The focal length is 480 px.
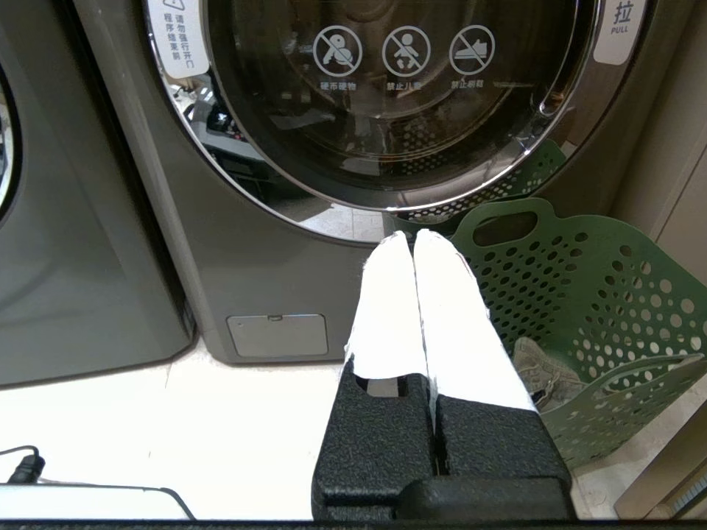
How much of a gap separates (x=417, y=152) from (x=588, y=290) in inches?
14.96

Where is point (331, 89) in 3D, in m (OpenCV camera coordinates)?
(-0.025, -0.197, 0.535)

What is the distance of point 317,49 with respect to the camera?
0.505m

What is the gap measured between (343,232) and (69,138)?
353 mm

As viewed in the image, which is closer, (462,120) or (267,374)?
(462,120)

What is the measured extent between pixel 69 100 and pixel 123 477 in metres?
0.549

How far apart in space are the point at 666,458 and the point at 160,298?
0.747m

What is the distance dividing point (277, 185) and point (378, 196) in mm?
131

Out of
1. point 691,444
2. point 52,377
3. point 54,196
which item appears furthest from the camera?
point 52,377

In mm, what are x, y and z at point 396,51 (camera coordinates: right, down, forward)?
(46, -230, 509)

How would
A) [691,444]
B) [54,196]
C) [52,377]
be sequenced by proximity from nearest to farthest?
1. [691,444]
2. [54,196]
3. [52,377]

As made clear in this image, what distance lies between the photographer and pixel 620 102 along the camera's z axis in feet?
1.878

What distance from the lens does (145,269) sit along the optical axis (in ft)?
2.434

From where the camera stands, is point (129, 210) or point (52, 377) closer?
point (129, 210)

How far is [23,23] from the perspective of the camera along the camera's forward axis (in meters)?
0.502

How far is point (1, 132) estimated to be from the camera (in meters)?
0.557

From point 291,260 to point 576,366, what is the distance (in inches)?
20.74

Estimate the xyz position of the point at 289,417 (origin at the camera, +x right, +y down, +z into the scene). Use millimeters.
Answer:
(-108, 254, 803)

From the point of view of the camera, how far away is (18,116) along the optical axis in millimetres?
552

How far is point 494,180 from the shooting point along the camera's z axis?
23.81 inches

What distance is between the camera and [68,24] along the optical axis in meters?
0.526

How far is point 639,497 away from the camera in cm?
60.4

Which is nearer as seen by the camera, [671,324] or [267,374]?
[671,324]
